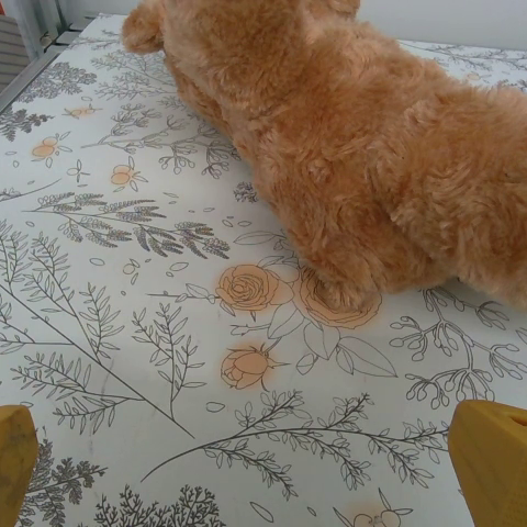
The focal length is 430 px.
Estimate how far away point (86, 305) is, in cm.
19.3
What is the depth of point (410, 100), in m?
0.134
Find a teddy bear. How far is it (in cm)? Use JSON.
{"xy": [380, 165], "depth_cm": 13.6}
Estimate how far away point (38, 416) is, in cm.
16.2
